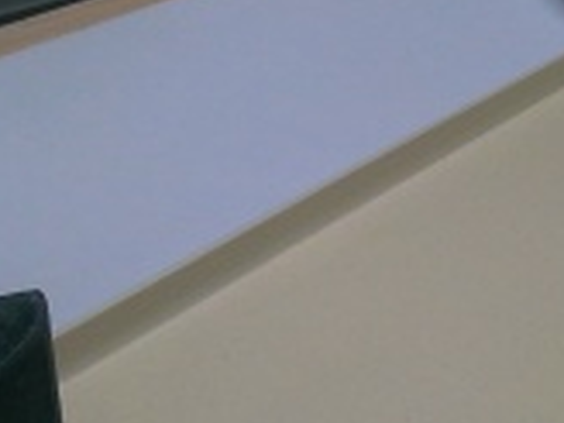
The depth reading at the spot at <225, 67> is 0.404 meters.
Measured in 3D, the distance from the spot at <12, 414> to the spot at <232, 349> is 0.157 meters.
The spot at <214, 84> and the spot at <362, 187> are 0.132 meters apart.
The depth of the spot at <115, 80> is 0.400 meters.
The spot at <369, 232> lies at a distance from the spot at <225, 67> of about 0.165 meters.
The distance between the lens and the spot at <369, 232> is 0.275 meters.
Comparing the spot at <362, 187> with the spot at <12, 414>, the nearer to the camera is the spot at <12, 414>.
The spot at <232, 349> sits 0.233 meters from the camera.
